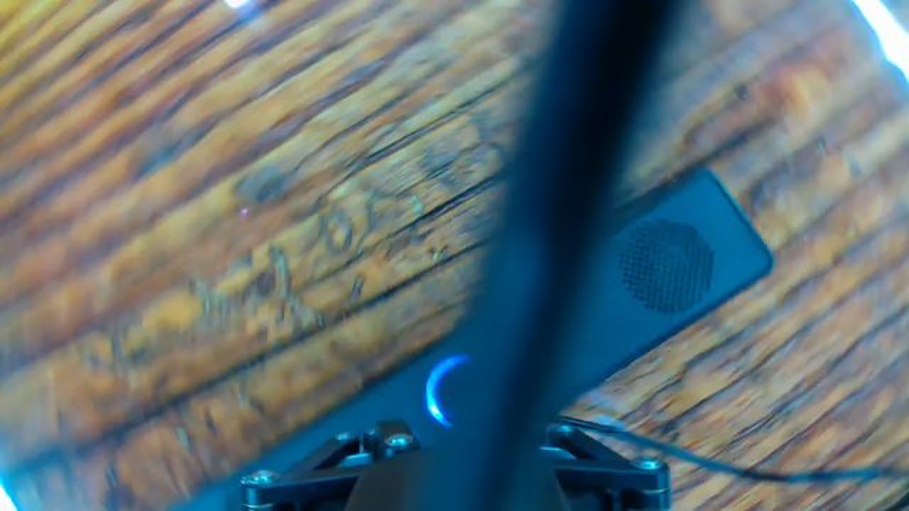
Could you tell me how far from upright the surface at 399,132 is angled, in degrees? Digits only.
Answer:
90
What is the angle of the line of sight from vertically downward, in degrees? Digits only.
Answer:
3
